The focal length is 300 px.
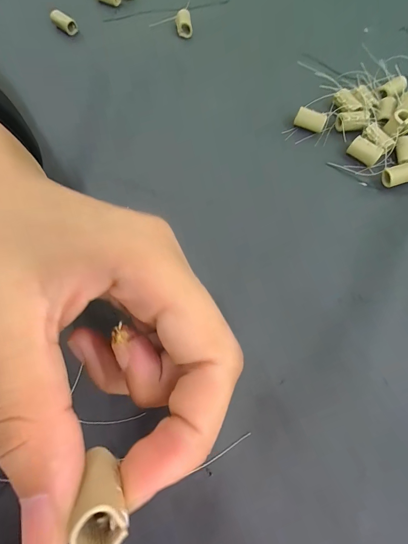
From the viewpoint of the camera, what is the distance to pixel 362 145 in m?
0.196

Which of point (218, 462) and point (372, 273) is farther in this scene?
point (372, 273)

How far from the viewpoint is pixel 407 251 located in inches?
6.75

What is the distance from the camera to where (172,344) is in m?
0.078

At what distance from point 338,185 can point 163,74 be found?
0.558ft

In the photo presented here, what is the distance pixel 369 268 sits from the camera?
170 millimetres

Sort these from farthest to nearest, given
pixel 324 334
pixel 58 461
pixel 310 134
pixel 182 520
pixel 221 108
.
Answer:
pixel 221 108 > pixel 310 134 > pixel 324 334 > pixel 182 520 > pixel 58 461

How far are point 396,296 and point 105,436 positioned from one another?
0.165 metres

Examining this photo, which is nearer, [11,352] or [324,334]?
[11,352]

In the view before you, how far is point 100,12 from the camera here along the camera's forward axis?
0.841 feet

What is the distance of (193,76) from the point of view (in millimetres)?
255

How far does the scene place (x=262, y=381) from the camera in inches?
5.93

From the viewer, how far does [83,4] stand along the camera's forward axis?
263 millimetres

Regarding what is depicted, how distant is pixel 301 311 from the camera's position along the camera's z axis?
0.164m

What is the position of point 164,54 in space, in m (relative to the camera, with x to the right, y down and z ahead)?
(-0.031, -0.170, 0.231)

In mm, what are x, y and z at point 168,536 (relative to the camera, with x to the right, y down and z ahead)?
(-15, 112, 126)

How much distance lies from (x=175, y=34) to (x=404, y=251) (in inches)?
9.26

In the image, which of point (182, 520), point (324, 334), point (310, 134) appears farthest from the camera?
point (310, 134)

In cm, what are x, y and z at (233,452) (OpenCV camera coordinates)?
(1.4, 8.4, 13.9)

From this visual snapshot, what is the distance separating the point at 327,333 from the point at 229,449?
7.6cm

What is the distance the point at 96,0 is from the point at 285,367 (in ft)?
1.103
